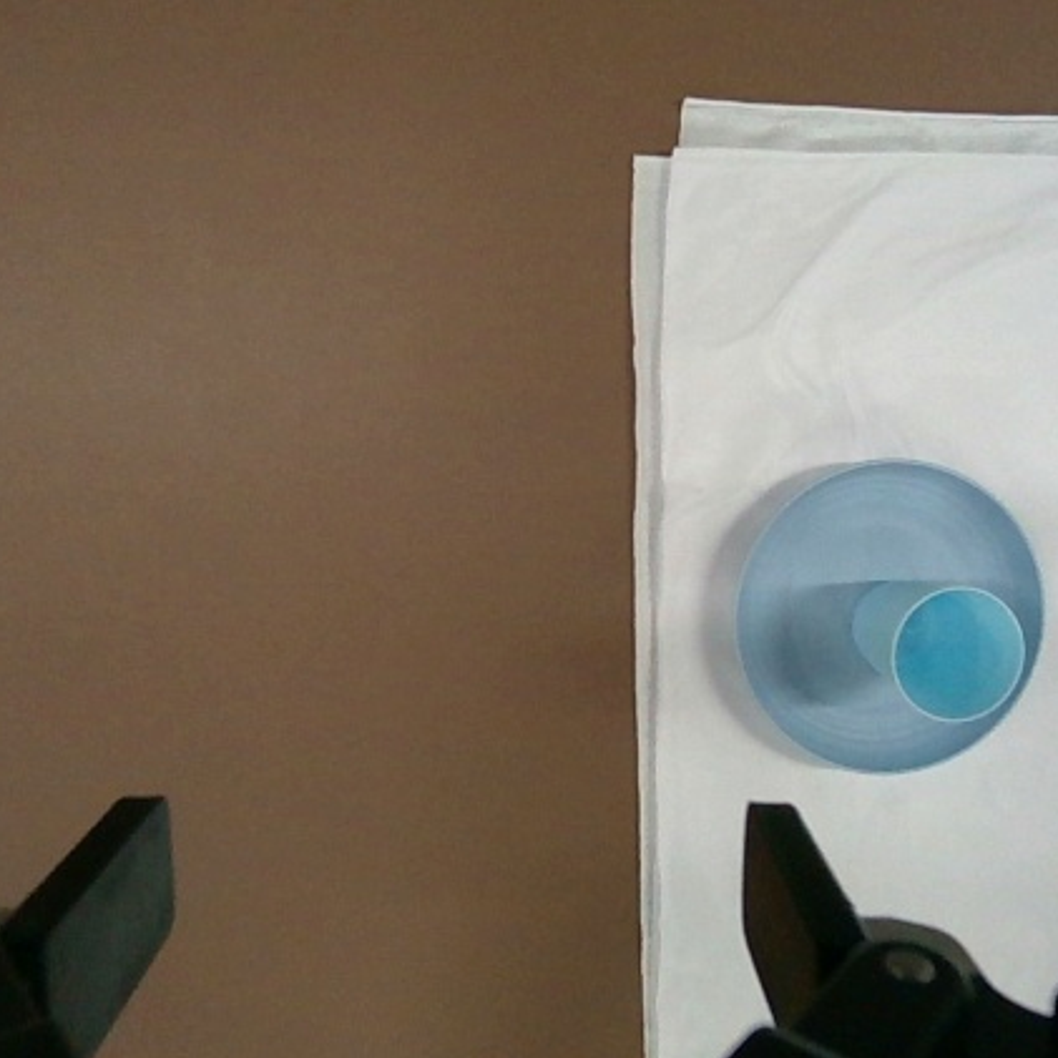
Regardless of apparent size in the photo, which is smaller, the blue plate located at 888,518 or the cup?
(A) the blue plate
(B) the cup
(B)
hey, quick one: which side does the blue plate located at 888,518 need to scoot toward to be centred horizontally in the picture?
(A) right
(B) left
(B)
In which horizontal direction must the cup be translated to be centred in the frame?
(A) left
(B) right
(A)
